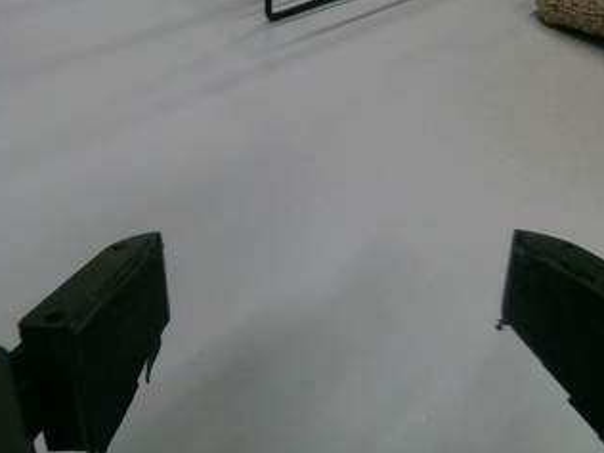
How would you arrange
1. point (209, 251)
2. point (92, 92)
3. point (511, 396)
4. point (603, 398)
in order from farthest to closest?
point (92, 92) > point (209, 251) > point (511, 396) > point (603, 398)

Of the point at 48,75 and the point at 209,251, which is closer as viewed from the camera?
the point at 209,251

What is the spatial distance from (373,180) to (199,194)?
0.07 metres

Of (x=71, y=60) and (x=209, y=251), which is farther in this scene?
(x=71, y=60)

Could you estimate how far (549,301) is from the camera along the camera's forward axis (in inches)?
3.17

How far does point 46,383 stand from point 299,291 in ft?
0.31

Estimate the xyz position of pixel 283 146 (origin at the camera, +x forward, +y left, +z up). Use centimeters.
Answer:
(18.9, 0.8, 3.7)

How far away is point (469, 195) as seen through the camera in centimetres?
18.1

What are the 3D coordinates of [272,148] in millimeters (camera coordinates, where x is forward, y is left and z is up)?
(188, 14, 35)

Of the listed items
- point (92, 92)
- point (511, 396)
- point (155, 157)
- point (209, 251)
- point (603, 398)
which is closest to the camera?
point (603, 398)

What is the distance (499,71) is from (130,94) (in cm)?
20.3

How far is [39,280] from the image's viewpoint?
0.14m

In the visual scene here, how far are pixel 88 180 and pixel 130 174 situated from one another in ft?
0.06

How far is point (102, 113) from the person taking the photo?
0.19 m

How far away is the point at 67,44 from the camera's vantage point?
0.725 feet

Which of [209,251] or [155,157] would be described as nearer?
[209,251]

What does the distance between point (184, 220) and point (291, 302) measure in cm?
5.3

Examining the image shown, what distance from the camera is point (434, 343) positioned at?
5.51 inches

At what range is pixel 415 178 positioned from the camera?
18.4 cm

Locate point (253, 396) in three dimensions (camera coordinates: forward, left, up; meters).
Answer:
(0.125, 0.015, -0.051)

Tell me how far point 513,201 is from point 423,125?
0.06 meters

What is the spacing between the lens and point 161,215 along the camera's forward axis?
161 mm

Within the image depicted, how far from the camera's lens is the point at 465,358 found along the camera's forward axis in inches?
5.41
